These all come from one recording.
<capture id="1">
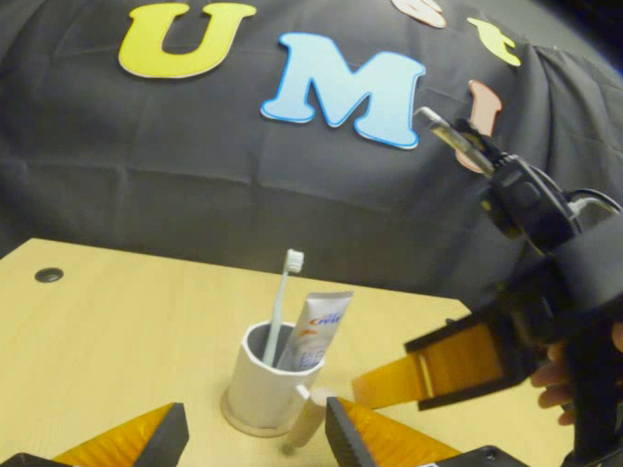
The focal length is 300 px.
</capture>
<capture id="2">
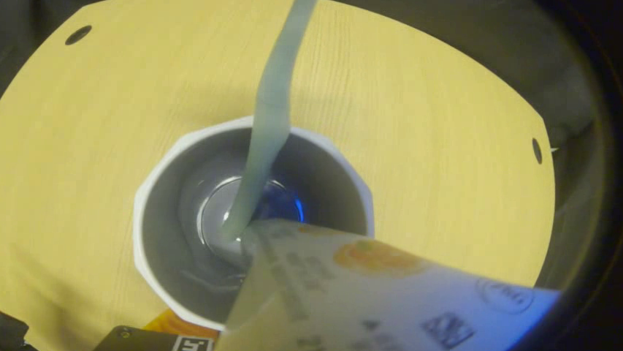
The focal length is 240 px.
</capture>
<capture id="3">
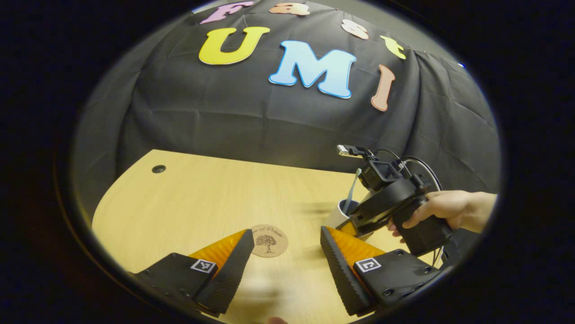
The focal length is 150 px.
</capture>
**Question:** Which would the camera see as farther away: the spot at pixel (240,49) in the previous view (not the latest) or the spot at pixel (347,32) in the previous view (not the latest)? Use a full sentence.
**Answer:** As for the spot at pixel (240,49) in the previous view (not the latest) and the spot at pixel (347,32) in the previous view (not the latest), the farther away is the spot at pixel (347,32) in the previous view (not the latest).

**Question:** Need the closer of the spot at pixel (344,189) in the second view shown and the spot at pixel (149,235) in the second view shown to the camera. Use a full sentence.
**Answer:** Of the spot at pixel (149,235) in the second view shown and the spot at pixel (344,189) in the second view shown, the one nearer the lens is the spot at pixel (149,235) in the second view shown.

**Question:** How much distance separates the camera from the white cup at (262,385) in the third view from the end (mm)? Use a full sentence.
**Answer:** The camera sees the white cup at (262,385) in the third view from the end at a depth of 233 mm.

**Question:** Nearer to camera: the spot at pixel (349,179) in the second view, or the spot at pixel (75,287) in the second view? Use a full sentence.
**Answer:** From the camera's viewpoint, the closer of the spot at pixel (349,179) in the second view and the spot at pixel (75,287) in the second view is the spot at pixel (349,179) in the second view.

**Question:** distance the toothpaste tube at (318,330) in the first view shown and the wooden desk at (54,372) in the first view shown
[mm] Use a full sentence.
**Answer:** As the crow flies, the toothpaste tube at (318,330) in the first view shown to the wooden desk at (54,372) in the first view shown is 308 mm.

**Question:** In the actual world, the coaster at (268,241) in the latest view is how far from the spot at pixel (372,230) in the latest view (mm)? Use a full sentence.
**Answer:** The estimated distance from the spot at pixel (372,230) in the latest view to the coaster at (268,241) in the latest view is 209 mm.

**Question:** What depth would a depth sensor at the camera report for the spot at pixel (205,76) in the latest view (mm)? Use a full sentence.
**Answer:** The depth of the spot at pixel (205,76) in the latest view is 519 mm.

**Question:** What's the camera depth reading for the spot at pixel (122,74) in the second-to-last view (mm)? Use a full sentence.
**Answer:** The spot at pixel (122,74) in the second-to-last view is at a depth of 157 mm.

